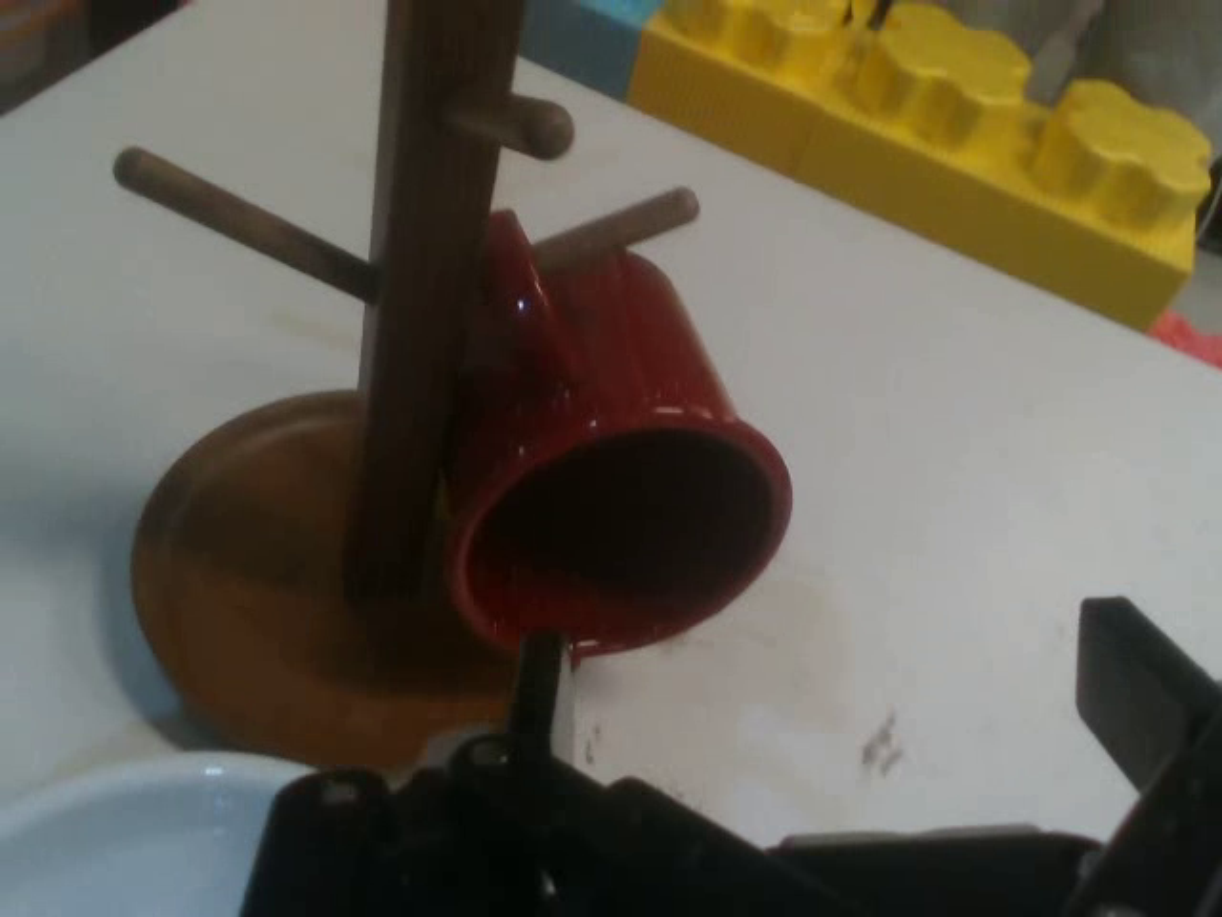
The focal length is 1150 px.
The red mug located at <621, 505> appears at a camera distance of 14.8 in.
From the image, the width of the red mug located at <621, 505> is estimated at 3.6 in.
